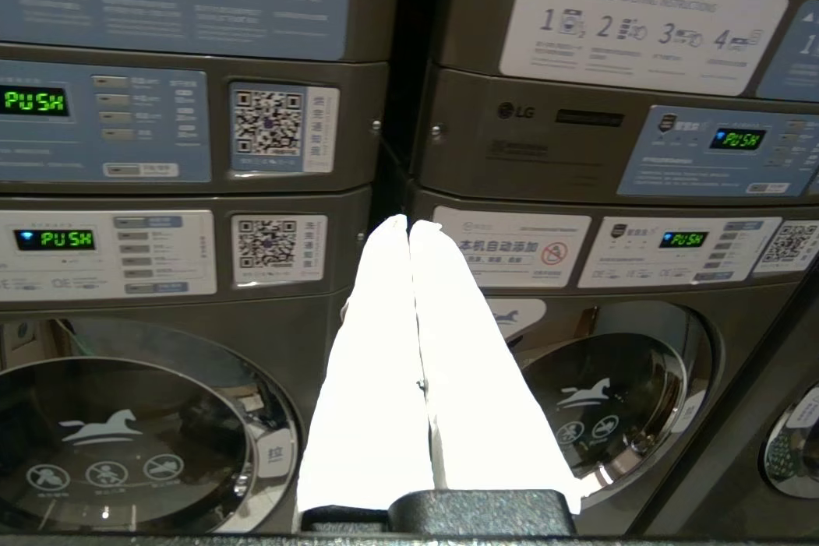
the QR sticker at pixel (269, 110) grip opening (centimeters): 6
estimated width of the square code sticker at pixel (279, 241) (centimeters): 10
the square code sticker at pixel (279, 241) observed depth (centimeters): 57
